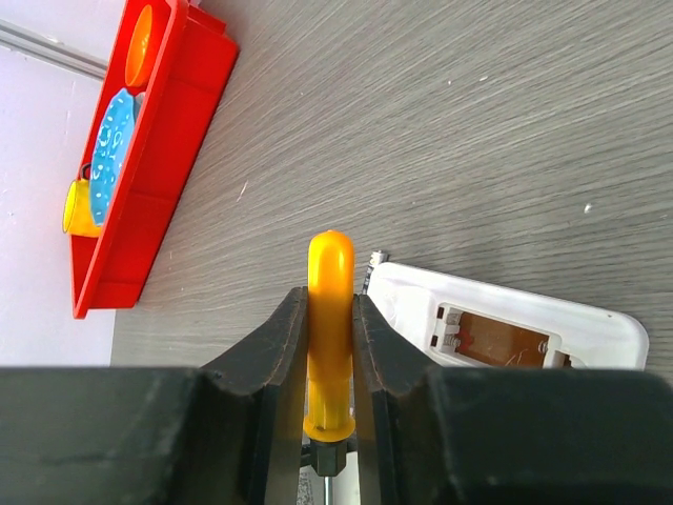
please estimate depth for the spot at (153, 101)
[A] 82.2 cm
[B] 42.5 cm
B
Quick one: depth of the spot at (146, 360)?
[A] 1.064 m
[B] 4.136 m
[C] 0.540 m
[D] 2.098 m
C
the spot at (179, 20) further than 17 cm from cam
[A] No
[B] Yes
B
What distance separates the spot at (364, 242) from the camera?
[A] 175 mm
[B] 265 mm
B
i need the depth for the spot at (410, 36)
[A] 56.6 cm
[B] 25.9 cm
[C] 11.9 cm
B
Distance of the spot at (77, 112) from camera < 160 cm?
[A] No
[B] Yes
B
